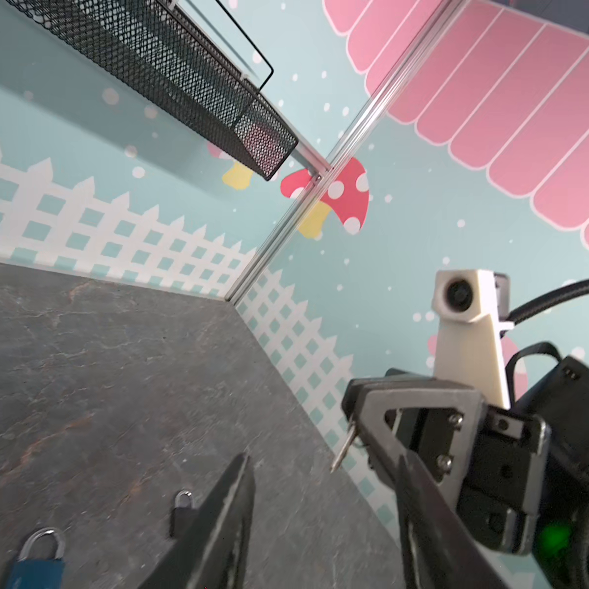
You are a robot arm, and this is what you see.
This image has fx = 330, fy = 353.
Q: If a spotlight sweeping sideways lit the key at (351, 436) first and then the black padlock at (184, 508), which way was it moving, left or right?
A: left
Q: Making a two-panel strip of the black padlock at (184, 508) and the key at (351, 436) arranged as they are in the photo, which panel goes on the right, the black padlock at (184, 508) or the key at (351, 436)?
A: the key
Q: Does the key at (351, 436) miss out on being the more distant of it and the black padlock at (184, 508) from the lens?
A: yes
